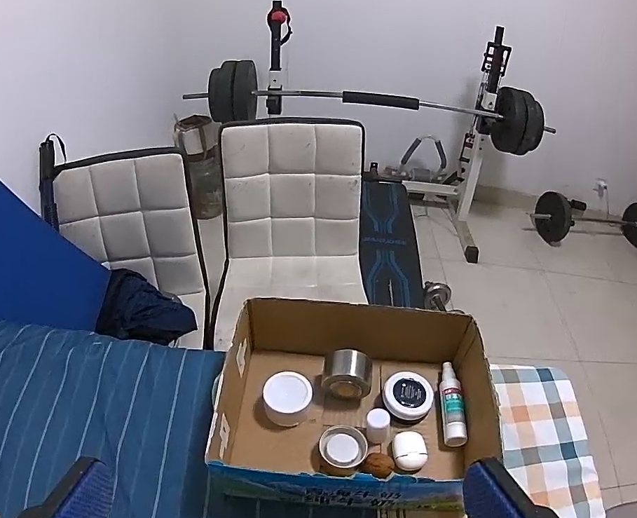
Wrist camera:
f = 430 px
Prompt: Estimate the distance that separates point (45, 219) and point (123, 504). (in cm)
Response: 77.1 cm

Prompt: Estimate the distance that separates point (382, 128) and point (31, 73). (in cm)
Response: 163.5 cm

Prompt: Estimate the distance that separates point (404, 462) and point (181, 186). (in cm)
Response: 78.9 cm

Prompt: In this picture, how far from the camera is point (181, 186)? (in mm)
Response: 983 mm

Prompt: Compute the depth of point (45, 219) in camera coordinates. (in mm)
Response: 911 mm

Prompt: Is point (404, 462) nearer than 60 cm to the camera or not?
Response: Yes

